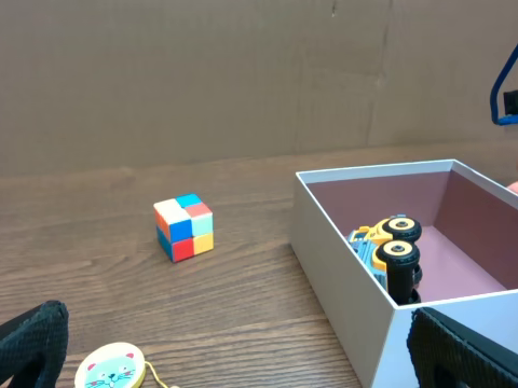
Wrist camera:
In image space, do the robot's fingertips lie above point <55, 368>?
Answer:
Yes.
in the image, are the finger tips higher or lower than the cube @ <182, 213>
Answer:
In the image, the finger tips appear lower than the cube @ <182, 213>.
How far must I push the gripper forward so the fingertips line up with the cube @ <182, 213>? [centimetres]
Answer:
In the pointing direction, the distance still to close between the jaws and the cube @ <182, 213> is 25.3 centimetres.
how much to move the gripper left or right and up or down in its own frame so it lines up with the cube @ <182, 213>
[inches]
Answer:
In the gripper frame, pointing the fingers straight at the cube @ <182, 213> calls for a shift of 2.4 inches left and 4.3 inches down.
